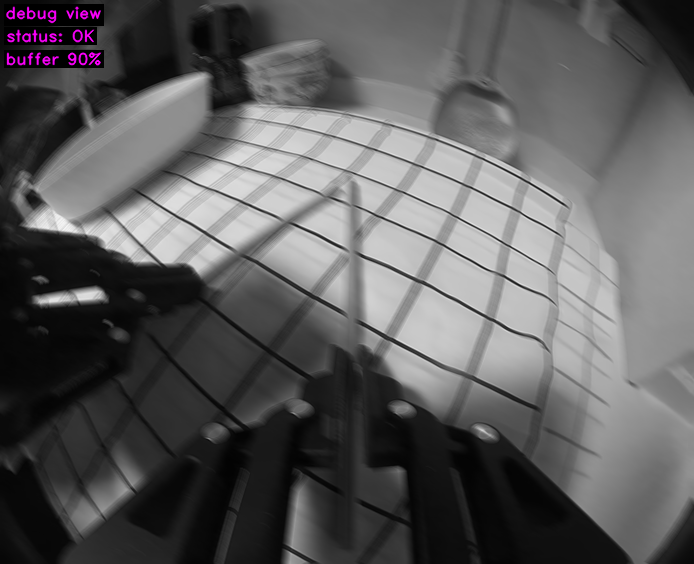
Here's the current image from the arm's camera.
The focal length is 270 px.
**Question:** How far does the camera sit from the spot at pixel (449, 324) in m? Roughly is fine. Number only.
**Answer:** 0.14

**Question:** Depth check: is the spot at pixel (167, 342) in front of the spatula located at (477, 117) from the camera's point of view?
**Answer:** yes

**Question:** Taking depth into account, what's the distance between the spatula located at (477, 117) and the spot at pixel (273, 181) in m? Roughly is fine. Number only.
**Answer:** 0.21

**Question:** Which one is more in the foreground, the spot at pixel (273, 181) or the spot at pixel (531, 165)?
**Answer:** spot at pixel (273, 181)

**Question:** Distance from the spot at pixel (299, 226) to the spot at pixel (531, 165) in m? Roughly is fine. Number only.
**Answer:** 0.33

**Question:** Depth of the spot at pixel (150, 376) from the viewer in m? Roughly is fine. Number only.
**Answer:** 0.11

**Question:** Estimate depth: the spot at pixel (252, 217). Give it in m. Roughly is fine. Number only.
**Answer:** 0.18

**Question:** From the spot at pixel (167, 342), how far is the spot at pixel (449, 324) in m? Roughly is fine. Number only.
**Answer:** 0.16

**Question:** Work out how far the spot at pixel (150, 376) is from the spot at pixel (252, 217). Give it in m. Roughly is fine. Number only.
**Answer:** 0.13

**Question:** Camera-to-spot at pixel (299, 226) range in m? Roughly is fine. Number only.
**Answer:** 0.17

